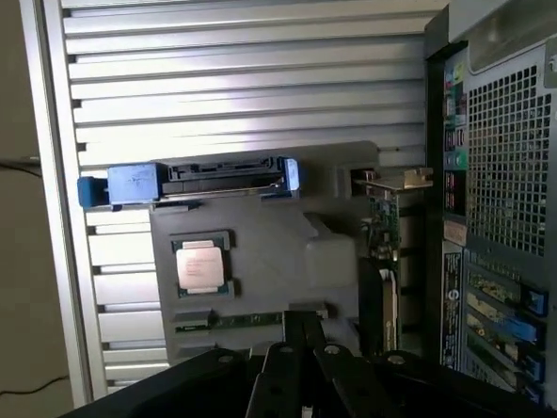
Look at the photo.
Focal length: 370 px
Input: Kindly provide the distance between the spot at pixel (454, 274) and the cpu at pixel (198, 266). I need it in inches.
Output: About 9.2 in apart.
Input: camera to the cpu at pixel (198, 266) distance pls
I need it in inches.
Output: Roughly 13.1 in from the viewpoint.
Input: Need to know the nearer one: the spot at pixel (417, 90) or the spot at pixel (354, 283).
Output: Going with the spot at pixel (354, 283).
Input: For this image, determine the depth of the spot at pixel (202, 339). I need it in inches.
Output: Around 13.8 in.
Input: depth of the spot at pixel (217, 166)
I need it in inches.
Output: Around 7.6 in.
Input: Is the spot at pixel (454, 274) nearer to the point the photo was taken from than the spot at pixel (40, 217)? True or false?
Output: true
